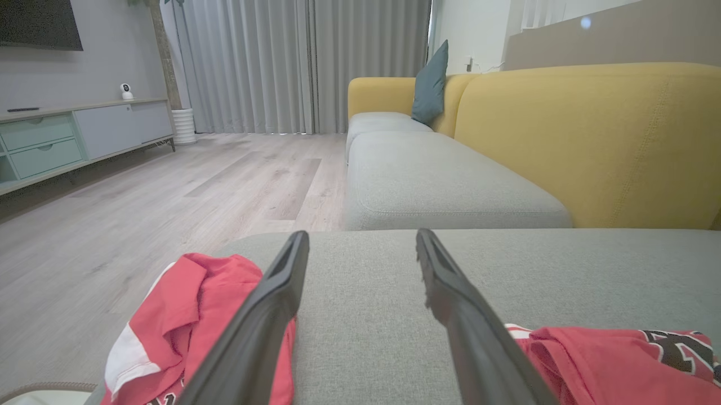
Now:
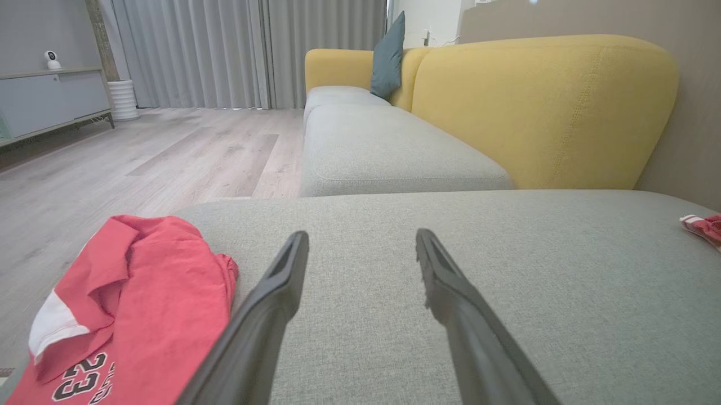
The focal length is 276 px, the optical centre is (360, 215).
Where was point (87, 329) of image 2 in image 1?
[157, 368]
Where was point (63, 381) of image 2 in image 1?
out of view
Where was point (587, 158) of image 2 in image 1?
[657, 194]
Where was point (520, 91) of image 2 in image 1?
[577, 121]
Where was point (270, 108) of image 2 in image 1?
[314, 133]
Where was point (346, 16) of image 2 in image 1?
[388, 45]
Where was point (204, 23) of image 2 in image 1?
[257, 57]
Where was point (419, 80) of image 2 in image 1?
[463, 106]
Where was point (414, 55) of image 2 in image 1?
[457, 82]
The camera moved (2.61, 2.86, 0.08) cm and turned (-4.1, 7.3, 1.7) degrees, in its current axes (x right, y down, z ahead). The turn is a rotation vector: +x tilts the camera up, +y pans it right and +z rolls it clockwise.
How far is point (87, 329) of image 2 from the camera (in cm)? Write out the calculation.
In image 1: (157, 368)
Lens distortion: too large to triangulate
Depth ≈ 21.9 cm
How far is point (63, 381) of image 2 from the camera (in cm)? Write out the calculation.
In image 1: out of view, so can't triangulate
Depth ≈ 19.3 cm
